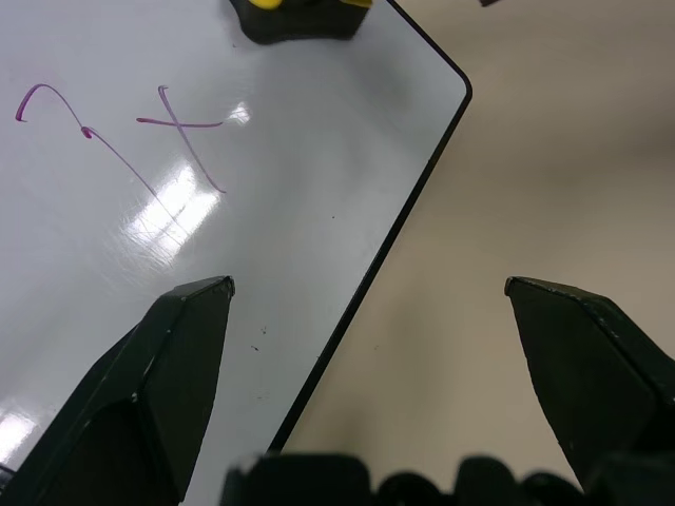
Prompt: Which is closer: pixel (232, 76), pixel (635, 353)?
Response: pixel (635, 353)

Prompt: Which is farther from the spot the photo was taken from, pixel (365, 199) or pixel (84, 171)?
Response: pixel (365, 199)

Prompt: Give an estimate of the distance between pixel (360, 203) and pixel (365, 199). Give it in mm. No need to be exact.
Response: 4 mm

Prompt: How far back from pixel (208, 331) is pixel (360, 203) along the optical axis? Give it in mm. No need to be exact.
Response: 111 mm

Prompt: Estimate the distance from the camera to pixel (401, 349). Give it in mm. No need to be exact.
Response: 179 mm

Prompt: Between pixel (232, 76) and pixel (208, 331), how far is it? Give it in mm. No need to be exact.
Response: 137 mm

